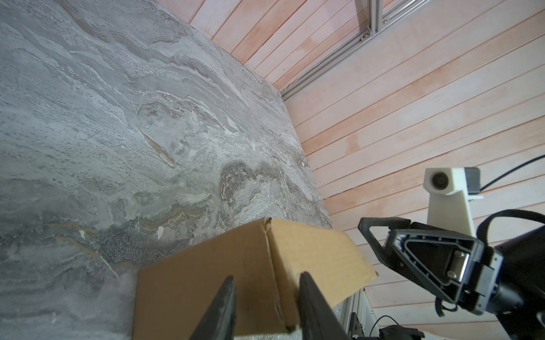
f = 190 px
<question>Along the approach direction, how far must the gripper still advance to reach the cardboard at (206,279)? A rough figure will do.</question>
<answer>Around 16 mm forward.</answer>
<question>Give the lateral move that would center the gripper on the cardboard at (206,279). A rough figure will do.</question>
<answer>Close to 38 mm to the left.</answer>
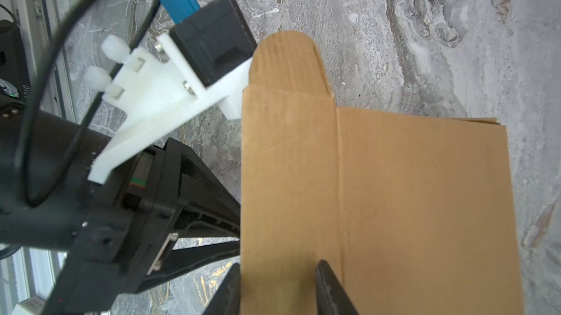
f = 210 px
<question>Along the approach direction, how far must the gripper still advance to reach the lid at (417,213)? A rough figure will do.</question>
<answer>Around 36 mm forward.</answer>
<question>Give the lateral move that would center the gripper on the lid at (417,213). A rough figure will do.</question>
<answer>Close to 80 mm to the right.</answer>
